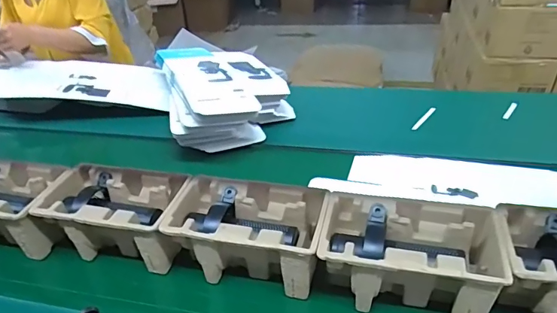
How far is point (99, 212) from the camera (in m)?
0.660
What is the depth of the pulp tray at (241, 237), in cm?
65.8
